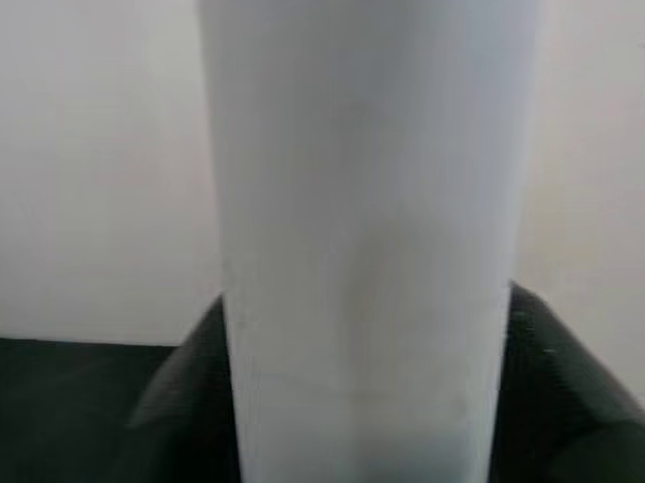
Question: What's the spatial distance between the point at column 371, row 6 and the point at column 212, row 374 (millimeters)?
Answer: 54

Question: Find the distance between the point at column 371, row 6 and the camera. Answer in millimeters.
Answer: 49

Question: Work out how far the point at column 204, row 321 is from the point at column 290, row 47. Answer in millimeters.
Answer: 48

Question: Guess how far the point at column 212, row 374 is from the lens. Answer in millimeters.
Answer: 65

Question: Based on this photo, what's the distance between the point at column 350, row 453 and the point at column 553, row 370 (millimeters)?
Answer: 32

